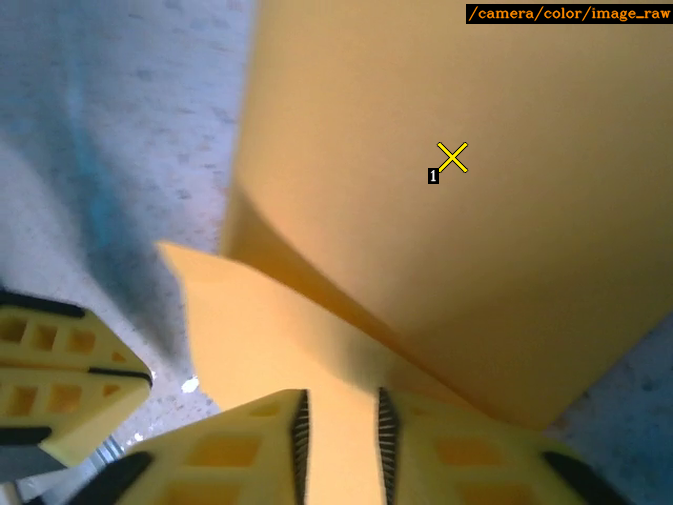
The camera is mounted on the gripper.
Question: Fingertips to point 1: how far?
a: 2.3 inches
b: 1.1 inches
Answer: a

